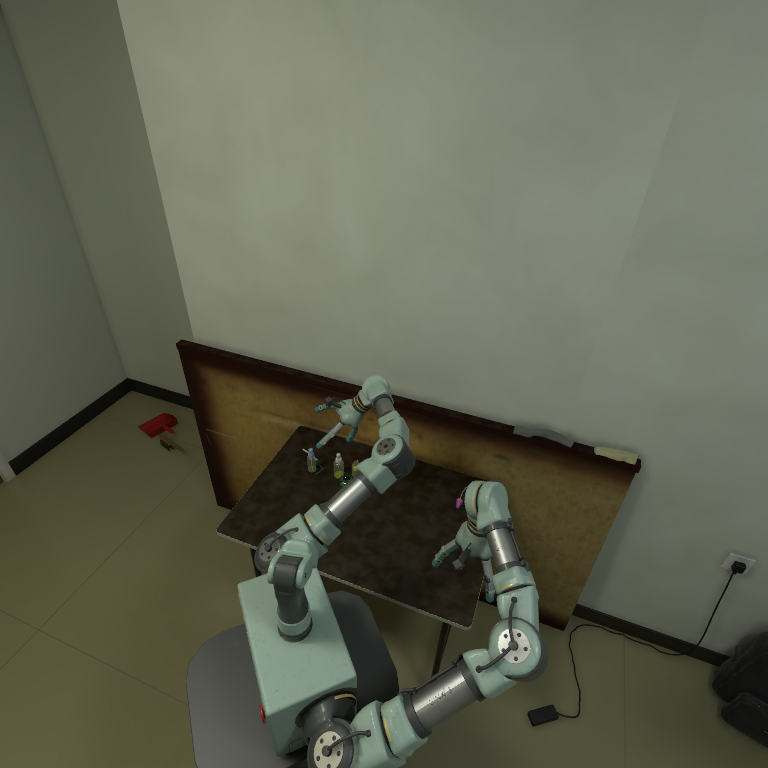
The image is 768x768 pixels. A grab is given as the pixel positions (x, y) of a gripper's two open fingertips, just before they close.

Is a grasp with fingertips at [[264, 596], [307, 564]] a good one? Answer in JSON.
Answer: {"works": false, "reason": "slips"}

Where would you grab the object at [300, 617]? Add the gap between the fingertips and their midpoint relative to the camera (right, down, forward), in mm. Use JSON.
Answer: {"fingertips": [[262, 577], [312, 583]], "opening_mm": 90, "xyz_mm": [-171, 346, 870]}

